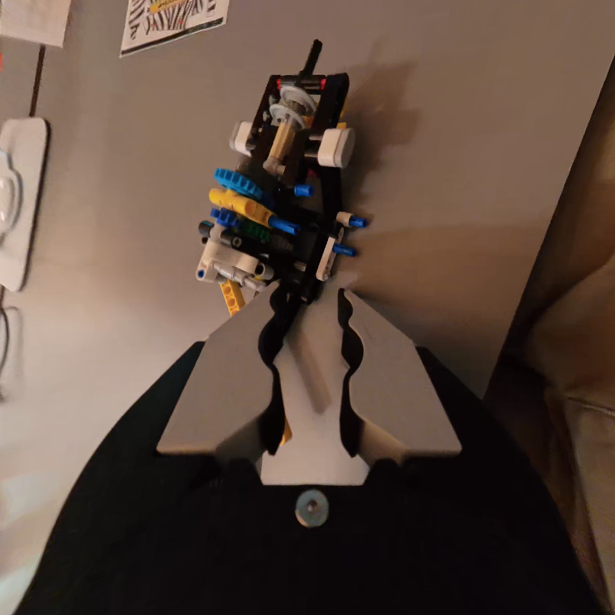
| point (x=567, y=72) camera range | 11.5 cm |
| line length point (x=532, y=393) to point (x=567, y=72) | 13.4 cm |
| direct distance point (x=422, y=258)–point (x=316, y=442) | 11.7 cm |
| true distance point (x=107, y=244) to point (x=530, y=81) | 33.9 cm |
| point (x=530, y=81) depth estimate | 12.1 cm |
